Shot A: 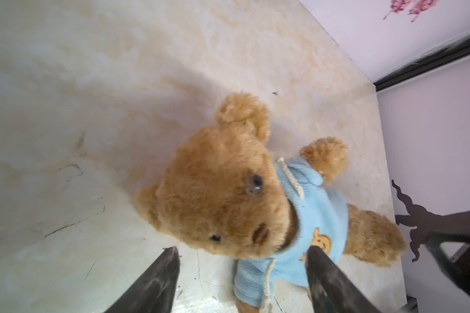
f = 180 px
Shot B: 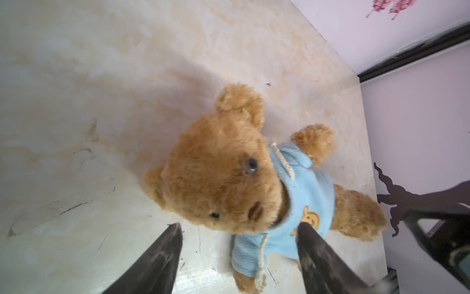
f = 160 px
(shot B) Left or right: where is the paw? Right
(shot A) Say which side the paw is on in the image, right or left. Right
